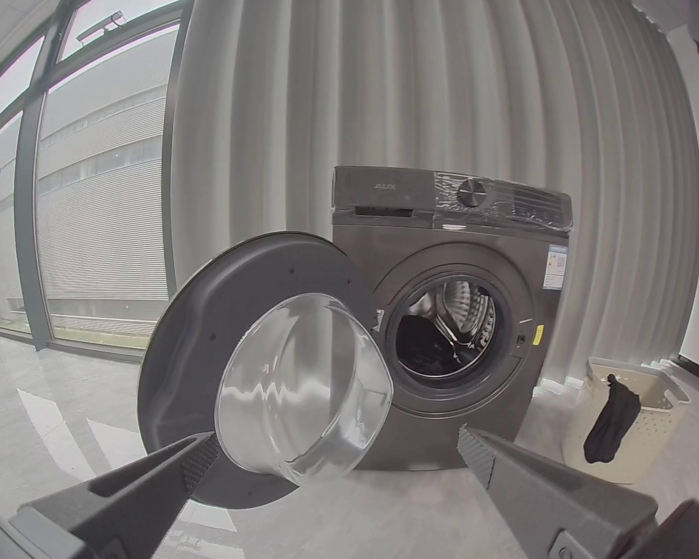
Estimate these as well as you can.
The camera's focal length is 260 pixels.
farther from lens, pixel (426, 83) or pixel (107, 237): pixel (107, 237)
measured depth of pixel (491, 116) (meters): 0.861
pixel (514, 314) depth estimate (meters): 0.572
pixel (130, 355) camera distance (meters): 1.188
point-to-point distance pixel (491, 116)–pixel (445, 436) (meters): 1.146
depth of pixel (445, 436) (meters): 0.628
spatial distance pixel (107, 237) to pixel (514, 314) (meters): 1.938
